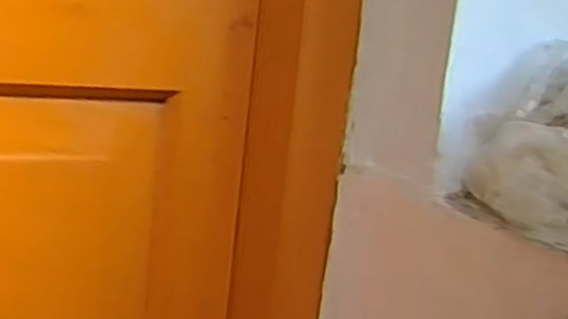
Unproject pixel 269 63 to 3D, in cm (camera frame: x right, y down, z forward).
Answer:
(-1.1, -7.3, 60.3)

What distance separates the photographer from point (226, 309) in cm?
65.6

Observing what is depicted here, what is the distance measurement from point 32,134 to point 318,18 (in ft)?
0.74

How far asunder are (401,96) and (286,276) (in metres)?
0.17

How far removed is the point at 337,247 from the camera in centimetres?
63.2

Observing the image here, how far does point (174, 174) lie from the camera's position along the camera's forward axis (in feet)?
2.06

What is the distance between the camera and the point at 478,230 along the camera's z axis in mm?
523

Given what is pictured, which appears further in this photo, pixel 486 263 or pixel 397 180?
pixel 397 180

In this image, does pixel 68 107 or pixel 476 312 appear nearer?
pixel 476 312

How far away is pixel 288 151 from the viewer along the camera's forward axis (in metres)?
0.59

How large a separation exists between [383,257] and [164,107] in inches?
7.96

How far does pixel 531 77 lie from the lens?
22.35 inches

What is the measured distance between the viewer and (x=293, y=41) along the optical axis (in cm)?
58.0

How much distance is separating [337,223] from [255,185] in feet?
0.23

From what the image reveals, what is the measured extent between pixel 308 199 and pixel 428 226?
0.330 feet

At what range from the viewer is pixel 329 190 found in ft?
2.05

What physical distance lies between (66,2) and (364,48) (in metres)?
0.22

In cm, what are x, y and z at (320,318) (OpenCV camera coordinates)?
(3.0, 12.9, 65.0)

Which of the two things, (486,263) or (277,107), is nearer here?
(486,263)

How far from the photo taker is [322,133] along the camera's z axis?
608 mm

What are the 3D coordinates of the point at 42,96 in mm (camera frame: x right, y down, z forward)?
(-176, -46, 588)
